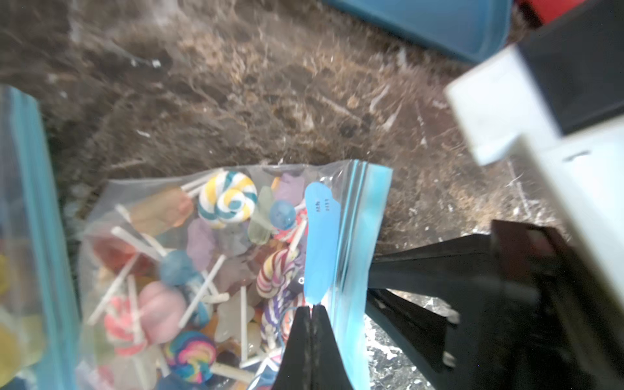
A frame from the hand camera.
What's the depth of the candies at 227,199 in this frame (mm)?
100
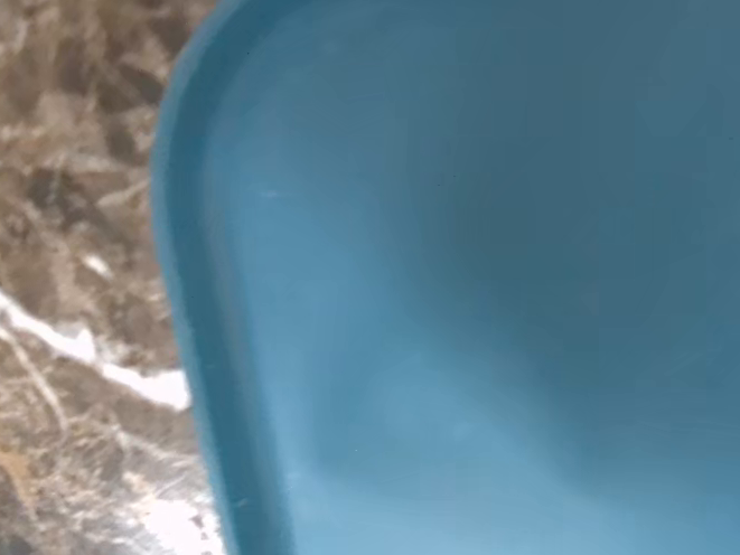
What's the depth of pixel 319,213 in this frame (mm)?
134
